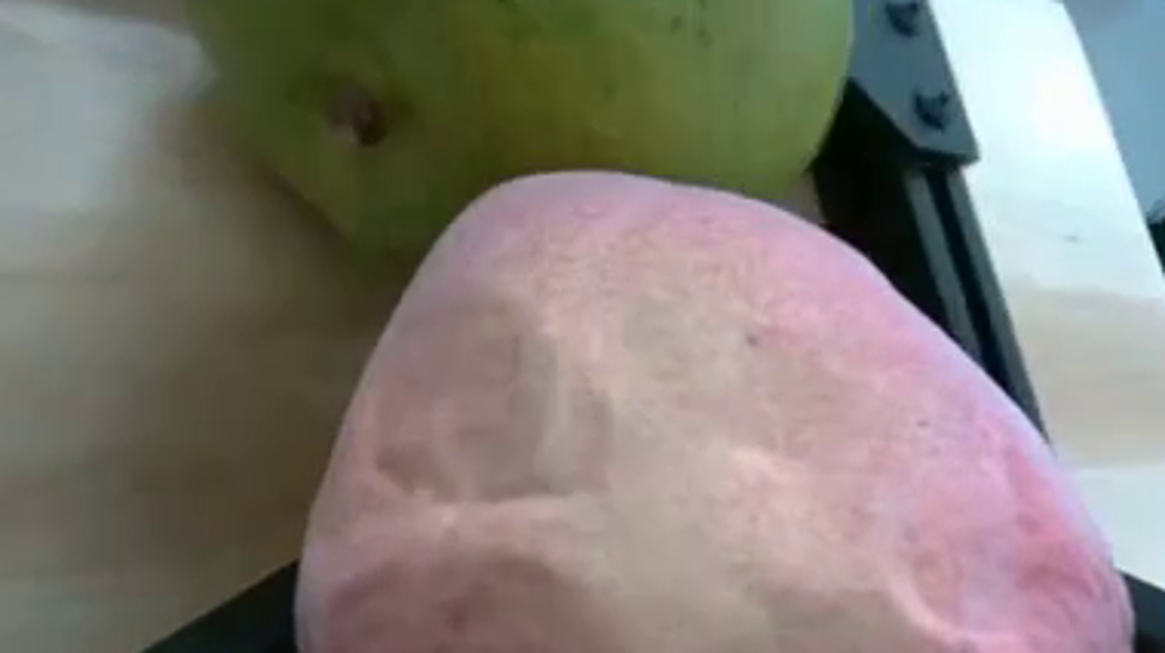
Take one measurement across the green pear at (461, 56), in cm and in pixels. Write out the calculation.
Real size ≈ 7.7 cm
Opposite edges: (213, 56), (847, 56)
Size in pixels = 847 - 213 = 634 px
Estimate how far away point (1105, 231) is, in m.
0.27
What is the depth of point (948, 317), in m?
0.18
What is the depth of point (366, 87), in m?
0.11
